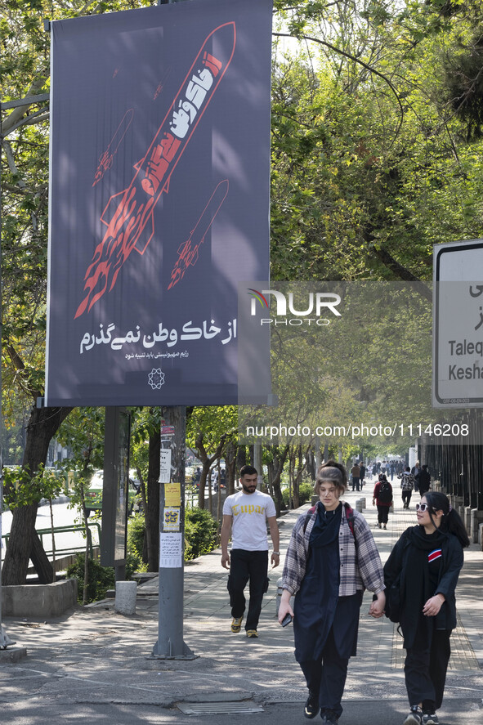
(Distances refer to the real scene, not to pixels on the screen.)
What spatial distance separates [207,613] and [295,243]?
19.5 ft

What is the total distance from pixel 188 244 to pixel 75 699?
4.38m

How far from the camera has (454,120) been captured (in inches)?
715

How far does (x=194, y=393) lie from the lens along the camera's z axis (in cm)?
949

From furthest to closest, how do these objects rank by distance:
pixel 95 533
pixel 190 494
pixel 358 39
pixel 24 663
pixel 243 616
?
pixel 190 494
pixel 95 533
pixel 358 39
pixel 243 616
pixel 24 663

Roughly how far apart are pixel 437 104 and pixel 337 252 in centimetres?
493

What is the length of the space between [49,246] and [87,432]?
22.7ft

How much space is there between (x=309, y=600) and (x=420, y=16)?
10.4m

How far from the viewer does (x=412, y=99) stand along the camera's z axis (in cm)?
2158

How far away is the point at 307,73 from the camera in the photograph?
73.1ft

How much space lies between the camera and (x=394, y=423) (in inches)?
1359

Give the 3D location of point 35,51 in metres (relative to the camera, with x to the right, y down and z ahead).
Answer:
(-3.15, -4.76, 14.99)

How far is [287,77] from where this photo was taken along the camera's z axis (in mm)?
19562

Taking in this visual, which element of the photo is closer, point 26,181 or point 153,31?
point 153,31

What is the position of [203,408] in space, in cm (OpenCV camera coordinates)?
(-114, 139, 2967)

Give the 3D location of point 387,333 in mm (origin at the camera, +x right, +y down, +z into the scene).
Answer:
(4236, -828, 28375)

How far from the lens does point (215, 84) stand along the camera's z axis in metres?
9.81

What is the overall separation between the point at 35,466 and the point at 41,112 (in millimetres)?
5395

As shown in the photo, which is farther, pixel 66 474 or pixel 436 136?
pixel 436 136

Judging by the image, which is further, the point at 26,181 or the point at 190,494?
the point at 190,494

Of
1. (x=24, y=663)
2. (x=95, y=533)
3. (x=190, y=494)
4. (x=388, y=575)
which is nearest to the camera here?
(x=388, y=575)

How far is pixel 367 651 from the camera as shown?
33.3 feet

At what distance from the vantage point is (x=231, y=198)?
9586 mm
